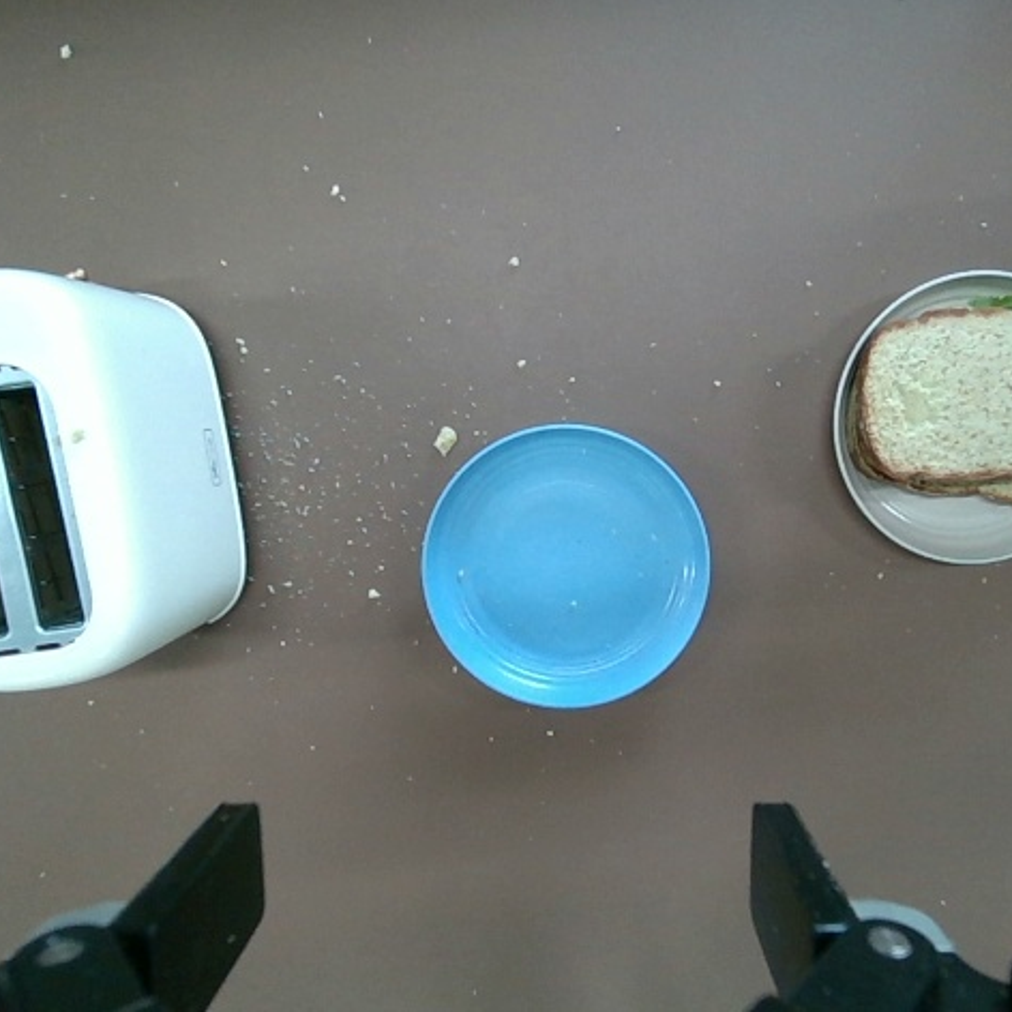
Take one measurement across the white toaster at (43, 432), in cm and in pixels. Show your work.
True size ≈ 21.2 cm
Edges: (17, 272), (84, 678)
Size in the image = √((84 - 17)² + (678 - 272)²) = 411 px
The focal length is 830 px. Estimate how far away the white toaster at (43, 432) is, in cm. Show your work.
Depth = focal length · true size / size in the image = 830 · 21.2 / 411 = 42.8 cm
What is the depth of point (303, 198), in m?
0.564
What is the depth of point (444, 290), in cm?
57.1
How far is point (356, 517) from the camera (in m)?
0.590
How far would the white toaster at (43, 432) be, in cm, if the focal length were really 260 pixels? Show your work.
Depth = focal length · true size / size in the image = 260 · 21.2 / 411 = 13.4 cm
